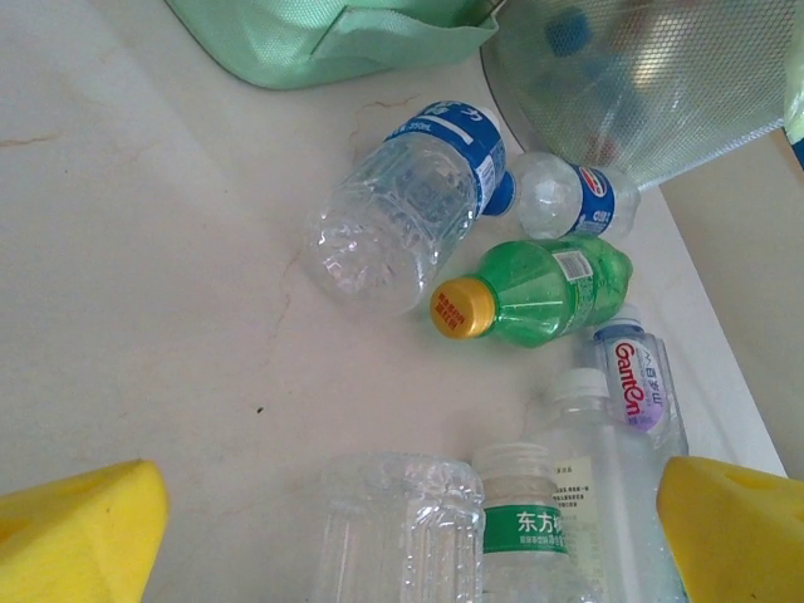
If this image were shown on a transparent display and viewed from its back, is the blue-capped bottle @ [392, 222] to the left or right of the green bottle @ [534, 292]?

right

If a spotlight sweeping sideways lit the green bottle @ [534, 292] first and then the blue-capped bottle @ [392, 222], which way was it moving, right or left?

left

